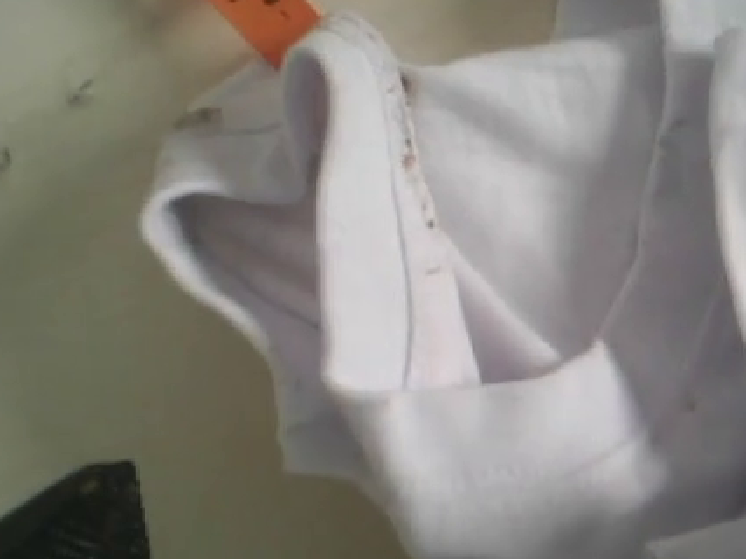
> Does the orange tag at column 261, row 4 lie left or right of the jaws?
Should be left.
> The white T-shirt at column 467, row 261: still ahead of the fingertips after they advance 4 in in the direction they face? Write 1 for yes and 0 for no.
0
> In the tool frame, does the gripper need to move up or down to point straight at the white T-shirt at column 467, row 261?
Move up.
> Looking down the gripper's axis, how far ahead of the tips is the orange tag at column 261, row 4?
Approximately 0.073 m.
